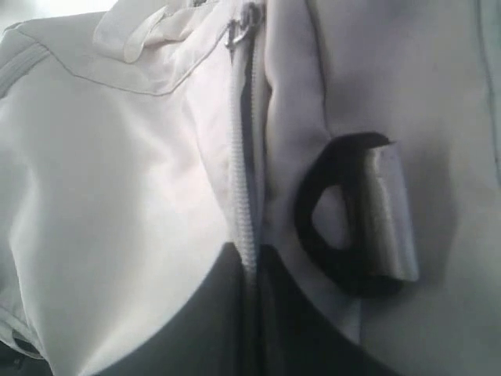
The gripper's remaining advance to be level with the bag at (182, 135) is 16.2 cm.
From the hand camera's perspective, the bag is offset from the gripper centerline by 0.2 cm up.
The horizontal offset in the image from the tool tip to the bag is 4.5 cm to the left.
